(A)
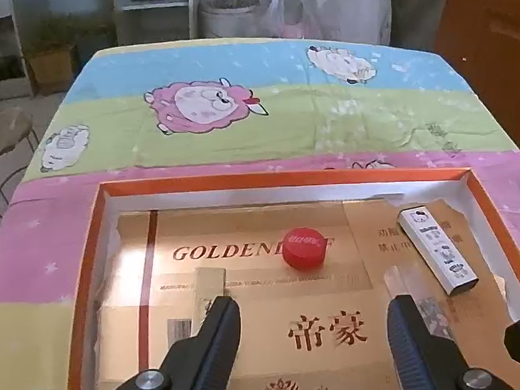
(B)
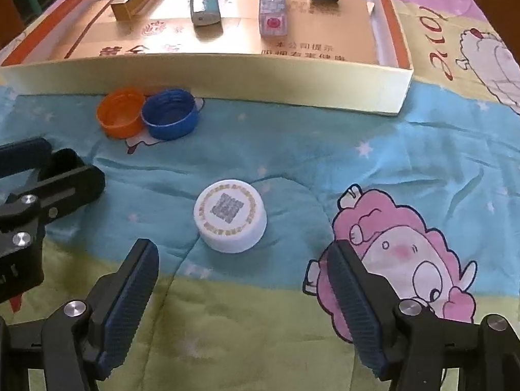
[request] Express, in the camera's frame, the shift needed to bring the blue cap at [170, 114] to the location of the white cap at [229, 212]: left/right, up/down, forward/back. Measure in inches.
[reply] right by 1.4 in / down by 1.8 in / back by 1.8 in
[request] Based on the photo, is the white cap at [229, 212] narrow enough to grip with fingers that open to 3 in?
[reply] yes
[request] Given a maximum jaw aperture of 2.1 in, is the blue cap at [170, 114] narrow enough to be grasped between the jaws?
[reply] yes
